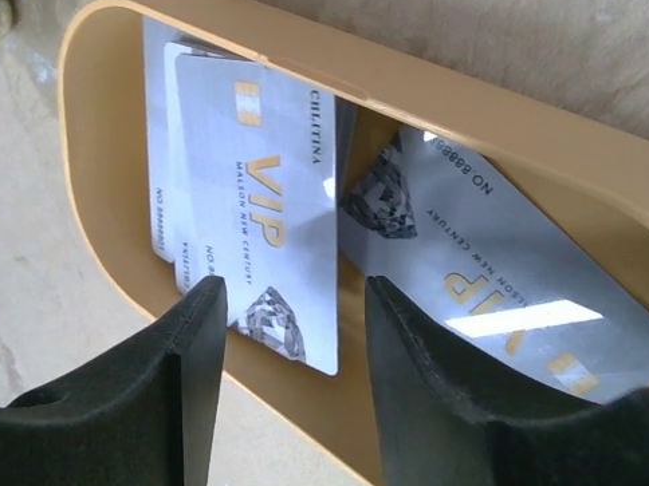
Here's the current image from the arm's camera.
23 centimetres — is the spot at pixel column 632, row 241 closer than that to the camera?
Yes
8.8 centimetres — is the spot at pixel column 118, row 271 closer than that to the camera?
No
40 centimetres — is the spot at pixel column 235, row 279 closer than that to the camera?
Yes
4 centimetres — is the spot at pixel column 160, row 402 closer than that to the camera?
No
3.6 centimetres — is the spot at pixel column 510, row 402 closer than that to the camera?
No
